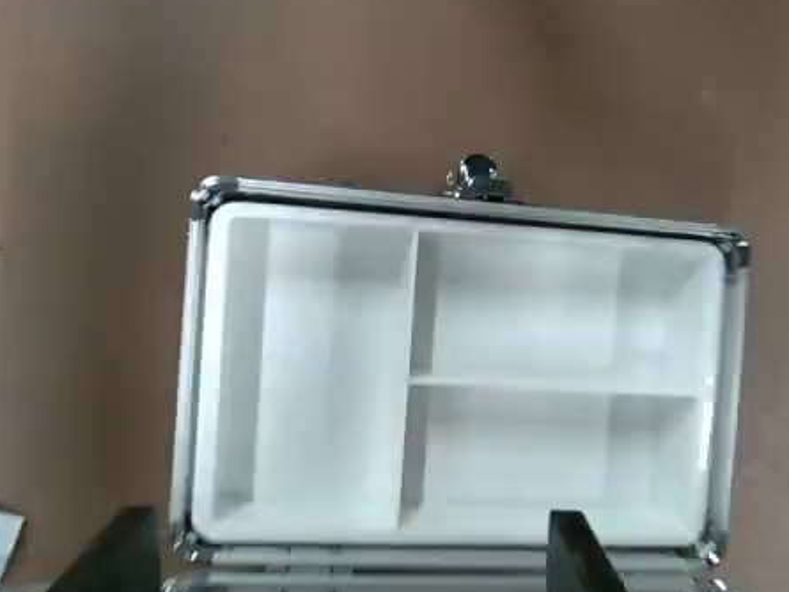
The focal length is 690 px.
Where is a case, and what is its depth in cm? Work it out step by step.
Location: (419, 373)
Endpoints: (176, 435), (735, 433)
Span in pixels = √((735 − 176)² + (435 − 433)²) = 559 px
Actual span ≈ 25.1 cm
Depth = focal length × actual span ÷ span in pixels = 690 × 25.1 ÷ 559 = 31.0 cm
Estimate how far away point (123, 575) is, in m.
0.12
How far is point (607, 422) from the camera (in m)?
0.34
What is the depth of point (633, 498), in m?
0.34
